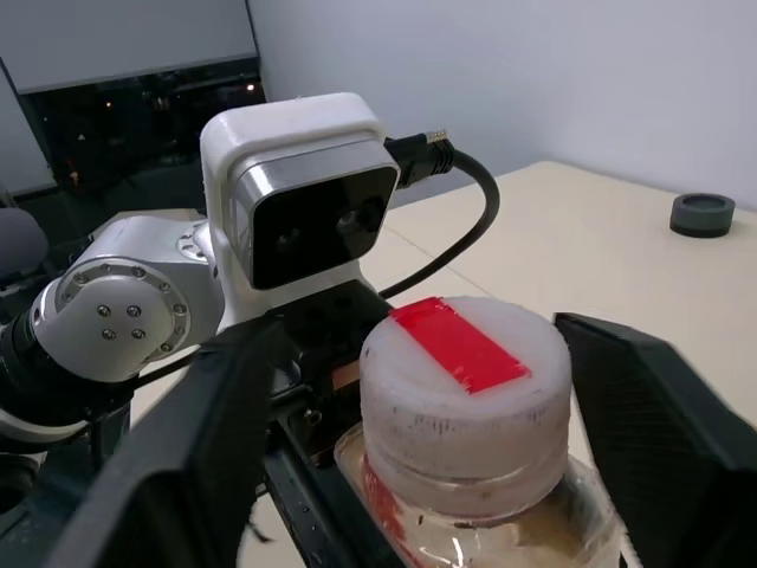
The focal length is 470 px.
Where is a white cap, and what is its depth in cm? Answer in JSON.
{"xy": [458, 388], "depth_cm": 7.8}
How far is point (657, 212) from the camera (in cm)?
63.2
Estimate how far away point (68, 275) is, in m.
0.20
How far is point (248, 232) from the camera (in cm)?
11.4
